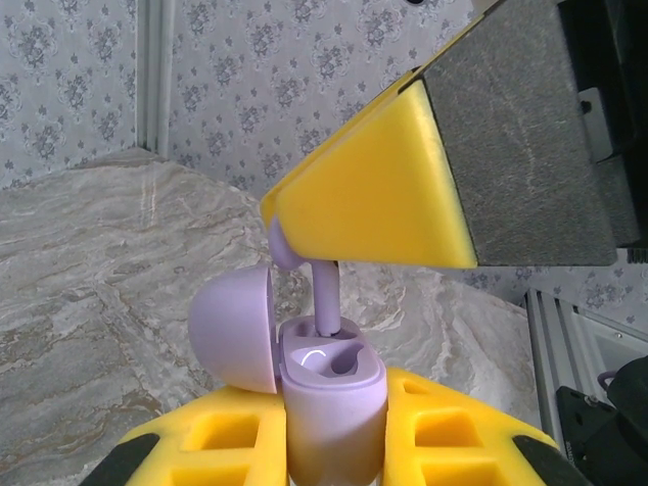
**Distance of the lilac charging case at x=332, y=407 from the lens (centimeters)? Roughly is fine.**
Its depth is about 7cm.

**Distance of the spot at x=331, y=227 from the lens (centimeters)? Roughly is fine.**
Its depth is about 7cm.

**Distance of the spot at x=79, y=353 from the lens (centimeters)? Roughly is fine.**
Its depth is about 35cm.

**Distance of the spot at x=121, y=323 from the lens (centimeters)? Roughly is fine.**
Its depth is about 39cm.

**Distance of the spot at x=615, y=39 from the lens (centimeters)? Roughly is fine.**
Its depth is about 6cm.

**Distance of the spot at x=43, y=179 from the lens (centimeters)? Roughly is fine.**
Its depth is about 56cm.

